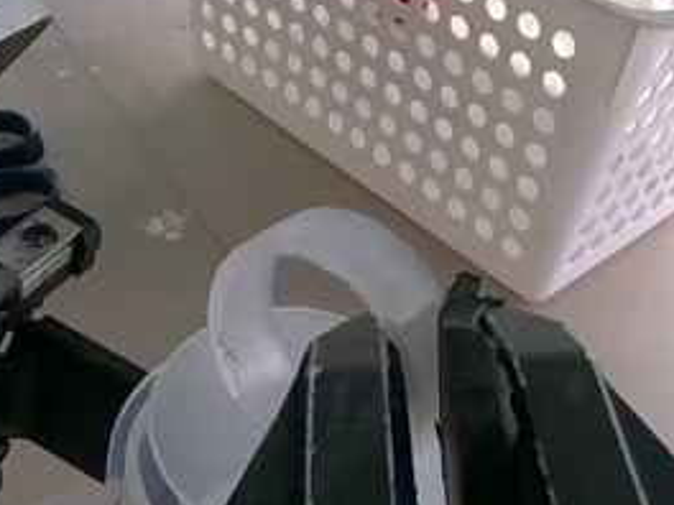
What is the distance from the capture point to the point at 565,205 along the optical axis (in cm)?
38.3

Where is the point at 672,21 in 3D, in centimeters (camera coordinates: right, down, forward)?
(10.8, -7.4, 32.7)

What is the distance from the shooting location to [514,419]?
7.4 centimetres

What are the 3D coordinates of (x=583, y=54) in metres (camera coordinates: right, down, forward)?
(0.083, -0.066, 0.344)

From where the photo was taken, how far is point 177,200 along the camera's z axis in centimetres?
46.0

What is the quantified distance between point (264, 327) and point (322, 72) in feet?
1.18

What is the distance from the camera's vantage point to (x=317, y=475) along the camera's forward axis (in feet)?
0.22

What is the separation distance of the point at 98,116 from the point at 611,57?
0.27 meters

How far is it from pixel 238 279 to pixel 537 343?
0.04 metres

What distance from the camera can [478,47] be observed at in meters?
0.38

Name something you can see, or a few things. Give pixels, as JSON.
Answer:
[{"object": "plunger", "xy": [279, 299]}]

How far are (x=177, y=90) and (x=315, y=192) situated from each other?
4.04 inches

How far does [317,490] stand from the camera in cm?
6.7

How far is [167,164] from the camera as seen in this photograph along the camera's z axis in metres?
0.48

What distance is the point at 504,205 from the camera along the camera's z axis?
408 mm
